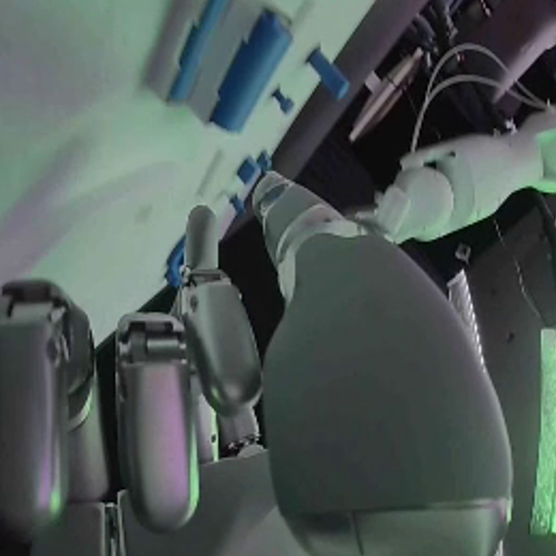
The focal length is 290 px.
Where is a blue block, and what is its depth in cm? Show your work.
Pixel: (255, 63)
Opposite edges: (220, 125), (280, 19)
Size in pixels = √((280 - 220)² + (125 - 19)²) = 122 px
True size ≈ 5.9 cm
Depth = focal length · true size / size in pixels = 290 · 5.9 / 122 = 14.0 cm
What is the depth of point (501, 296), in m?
2.056
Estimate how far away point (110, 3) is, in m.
0.074
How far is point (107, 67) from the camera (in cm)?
9.4
